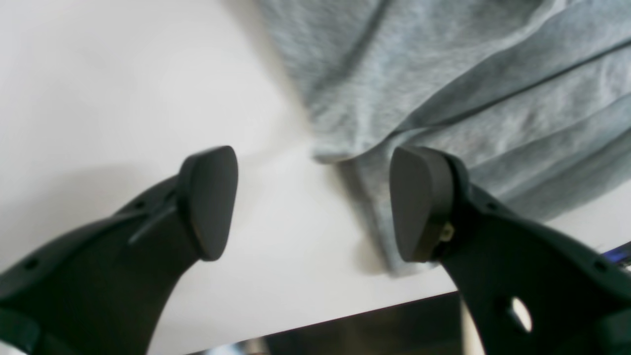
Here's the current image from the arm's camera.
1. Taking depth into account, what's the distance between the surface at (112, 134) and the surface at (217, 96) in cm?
about 7.7 cm
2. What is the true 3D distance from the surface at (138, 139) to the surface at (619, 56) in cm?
about 29.6 cm
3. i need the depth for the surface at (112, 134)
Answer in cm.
about 17.4 cm
